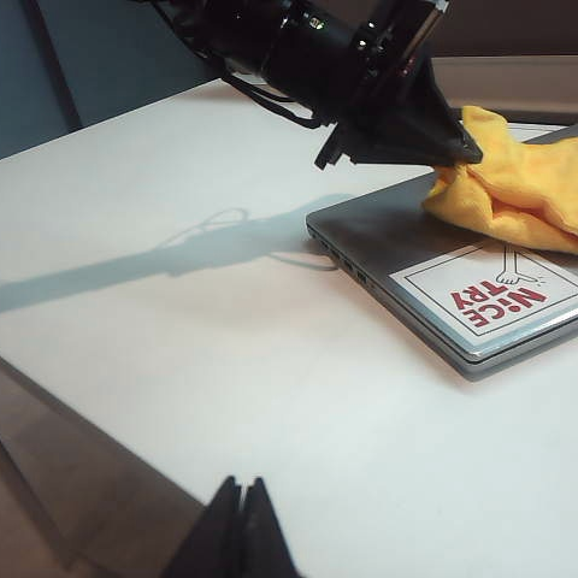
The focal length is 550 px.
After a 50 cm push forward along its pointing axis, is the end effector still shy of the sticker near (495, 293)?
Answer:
Nope.
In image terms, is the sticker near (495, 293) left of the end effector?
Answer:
Nope.
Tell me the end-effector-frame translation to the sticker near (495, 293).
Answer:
12.7 cm to the right, 9.9 cm down, 22.7 cm forward.
